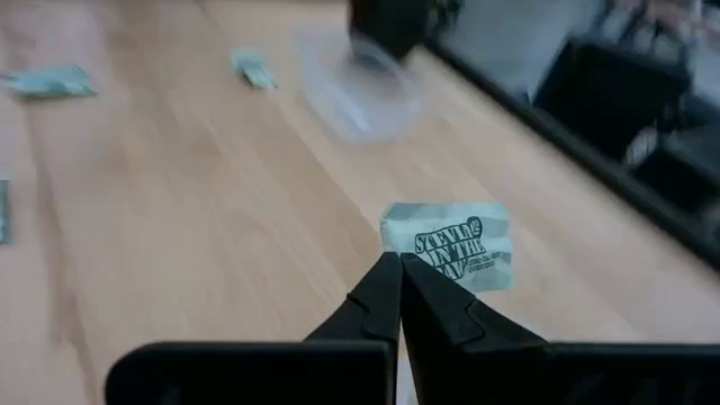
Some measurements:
Q: nearer the camera? the point at [221, 214] or the point at [551, 156]
Reply in plain English.
A: Pretty sure it's the point at [221, 214].
Q: What distance is the point at [602, 162] from the camera at? Reply in plain English.
A: 43.9 cm from the camera.
Q: Find the depth of the point at [596, 218]. Reply in plain English.
A: About 37.5 cm.
Q: What's the distance to the point at [313, 224] from the camera position? Reply in plain English.
A: Its depth is about 27.4 cm.
Q: how about the point at [479, 308], is it farther than 10 cm from the camera
Write 1 for yes and 0 for no.
A: 0
Q: Depth estimate for the point at [83, 213], please. Reply in plain English.
A: About 23.2 cm from the camera.
Q: Roughly how far is the point at [221, 214] from the point at [551, 156] in the actual scene? Reply in plain English.
A: Roughly 38.6 cm in a straight line.
